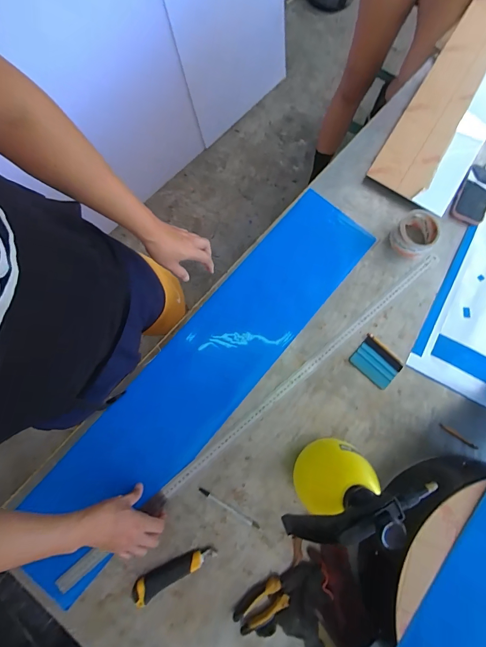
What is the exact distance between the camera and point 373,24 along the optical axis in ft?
3.452

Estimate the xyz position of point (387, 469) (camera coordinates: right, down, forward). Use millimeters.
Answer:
(293, 297, 656)

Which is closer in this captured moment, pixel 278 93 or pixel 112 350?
pixel 112 350

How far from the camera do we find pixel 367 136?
815 mm

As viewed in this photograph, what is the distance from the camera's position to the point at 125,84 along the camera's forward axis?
1269 mm

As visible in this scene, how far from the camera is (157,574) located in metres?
0.611

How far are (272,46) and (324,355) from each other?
1.599 metres

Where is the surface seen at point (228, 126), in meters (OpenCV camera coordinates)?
(-0.067, -0.949, 1.626)

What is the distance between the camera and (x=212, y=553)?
24.54 inches

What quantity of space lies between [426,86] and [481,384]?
74.1 centimetres

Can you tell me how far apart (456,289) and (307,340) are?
1.210 feet

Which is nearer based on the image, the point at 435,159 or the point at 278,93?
the point at 435,159

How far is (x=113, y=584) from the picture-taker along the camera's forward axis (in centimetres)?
61.8

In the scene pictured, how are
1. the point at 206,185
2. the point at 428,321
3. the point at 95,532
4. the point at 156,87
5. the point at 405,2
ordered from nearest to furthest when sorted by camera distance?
the point at 95,532 < the point at 428,321 < the point at 405,2 < the point at 156,87 < the point at 206,185

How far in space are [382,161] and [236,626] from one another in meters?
1.010

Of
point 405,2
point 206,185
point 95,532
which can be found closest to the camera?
point 95,532

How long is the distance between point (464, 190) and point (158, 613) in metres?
1.110

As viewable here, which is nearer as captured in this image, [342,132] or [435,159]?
[435,159]

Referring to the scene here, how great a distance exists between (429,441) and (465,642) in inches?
13.27

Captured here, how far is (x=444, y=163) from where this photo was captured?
2.127 m

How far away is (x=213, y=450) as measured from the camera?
2.166 feet

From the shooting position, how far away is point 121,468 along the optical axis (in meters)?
0.744

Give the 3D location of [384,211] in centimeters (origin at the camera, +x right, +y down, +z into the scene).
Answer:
(33.9, -26.7, 78.7)
